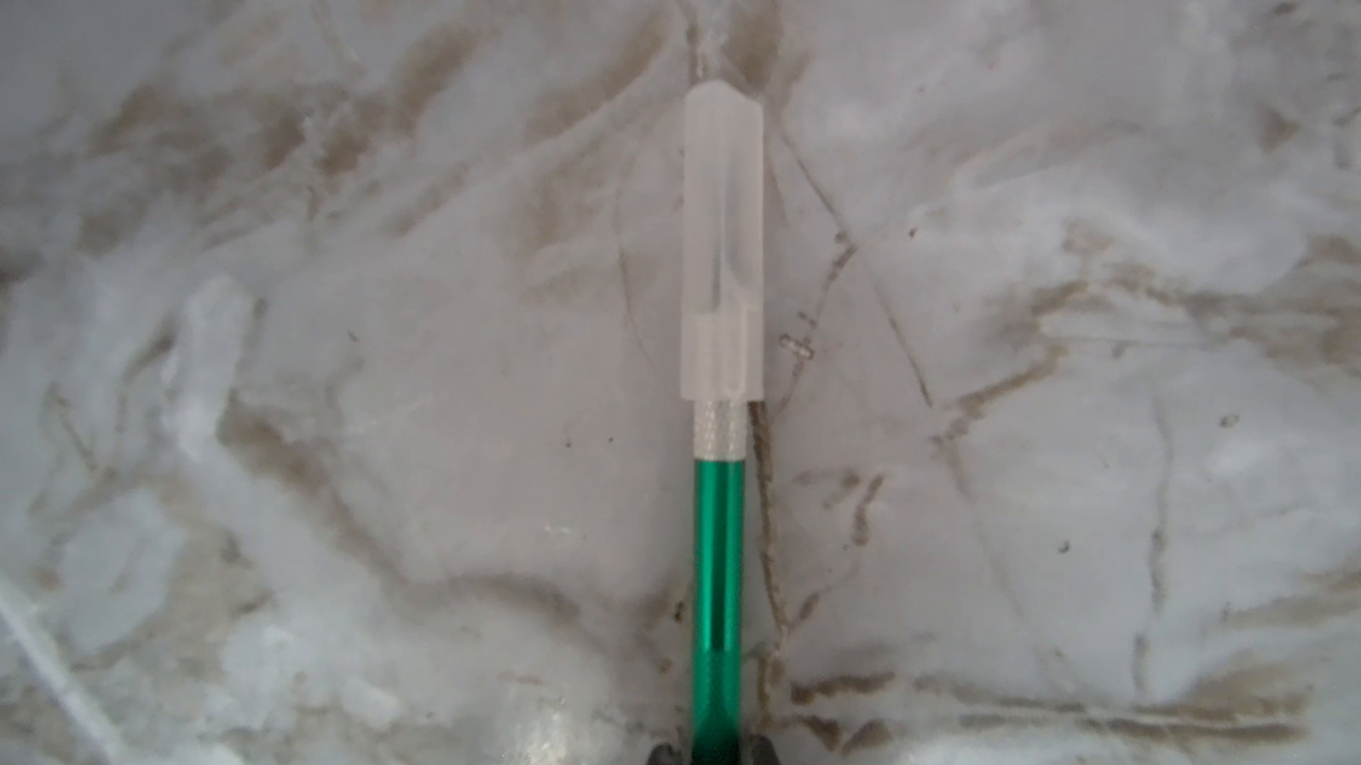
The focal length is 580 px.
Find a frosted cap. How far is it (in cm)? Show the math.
Position in the image: (723, 117)
Endpoints: (684, 241), (763, 241)
Size in the image = 763 - 684 = 79 px
Real size ≈ 1.2 cm
Depth = focal length * real size / size in the image = 580 * 1.2 / 79 = 8.8 cm
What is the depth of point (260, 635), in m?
0.103
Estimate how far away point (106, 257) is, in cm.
9.9
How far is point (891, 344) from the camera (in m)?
0.089
